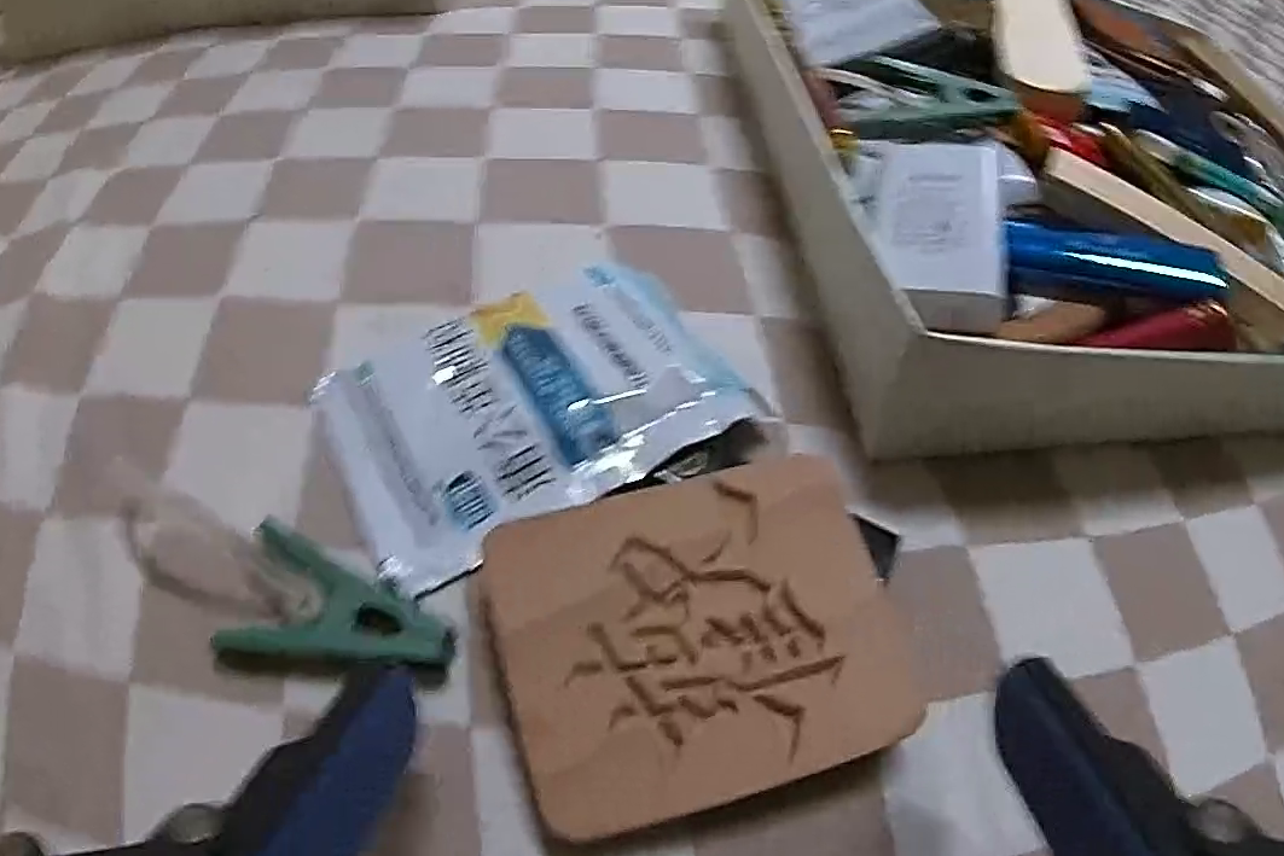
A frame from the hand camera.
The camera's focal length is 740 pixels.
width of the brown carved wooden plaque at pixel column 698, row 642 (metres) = 0.08
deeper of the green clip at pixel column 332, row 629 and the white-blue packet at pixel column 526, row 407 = white-blue packet
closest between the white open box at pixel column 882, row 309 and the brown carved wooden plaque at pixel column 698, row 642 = brown carved wooden plaque
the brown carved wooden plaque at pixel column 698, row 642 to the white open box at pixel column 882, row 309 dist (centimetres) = 8
